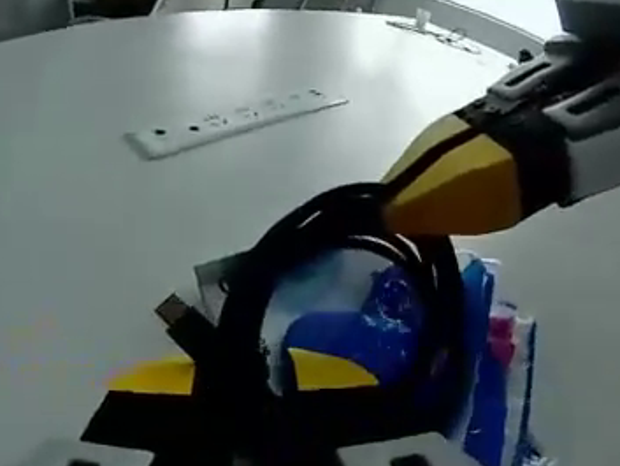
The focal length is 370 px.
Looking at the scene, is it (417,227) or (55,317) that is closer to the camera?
(417,227)

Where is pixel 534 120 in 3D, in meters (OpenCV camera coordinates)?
(0.075, -0.033, 0.101)

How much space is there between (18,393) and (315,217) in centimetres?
16.0

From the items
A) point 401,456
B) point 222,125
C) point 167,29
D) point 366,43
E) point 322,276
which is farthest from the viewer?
point 366,43

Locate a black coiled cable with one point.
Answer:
[315, 204]

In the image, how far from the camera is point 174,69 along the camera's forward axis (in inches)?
17.68

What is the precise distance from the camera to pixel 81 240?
20.3 centimetres

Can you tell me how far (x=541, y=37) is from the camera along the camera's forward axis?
172.7 centimetres

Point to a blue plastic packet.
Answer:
[380,306]

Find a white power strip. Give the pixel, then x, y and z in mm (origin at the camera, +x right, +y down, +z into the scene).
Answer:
(236, 120), at (-74, -114, 359)

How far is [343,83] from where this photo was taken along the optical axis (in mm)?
523

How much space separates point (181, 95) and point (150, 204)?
0.201 m

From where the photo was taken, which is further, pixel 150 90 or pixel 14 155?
pixel 150 90

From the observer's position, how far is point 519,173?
96 millimetres

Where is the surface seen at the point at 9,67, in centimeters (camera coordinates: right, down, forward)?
(-45.3, -24.5, 38.5)

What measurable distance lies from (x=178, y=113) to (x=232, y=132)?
67 millimetres

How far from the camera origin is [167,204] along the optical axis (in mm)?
246

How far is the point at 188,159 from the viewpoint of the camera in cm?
29.4

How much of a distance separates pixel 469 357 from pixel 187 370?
114mm

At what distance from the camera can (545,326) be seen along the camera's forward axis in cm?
23.5
